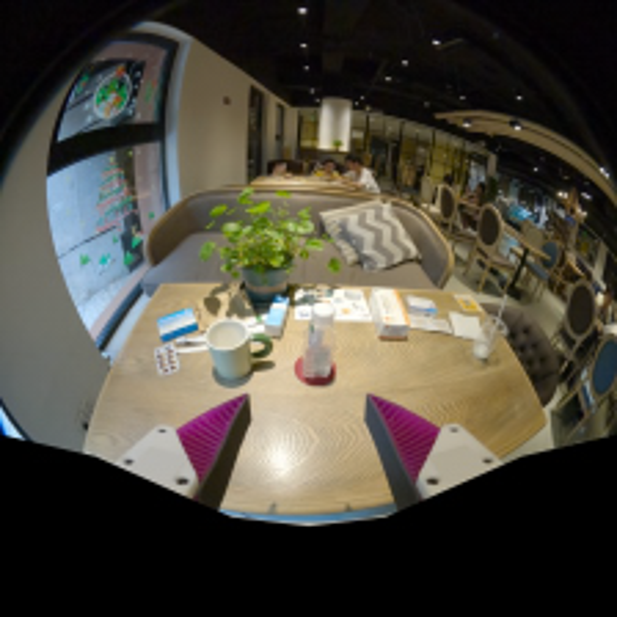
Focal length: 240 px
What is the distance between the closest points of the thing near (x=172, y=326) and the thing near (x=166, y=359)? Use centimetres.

1.6cm

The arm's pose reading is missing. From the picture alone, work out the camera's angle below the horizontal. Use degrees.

39 degrees

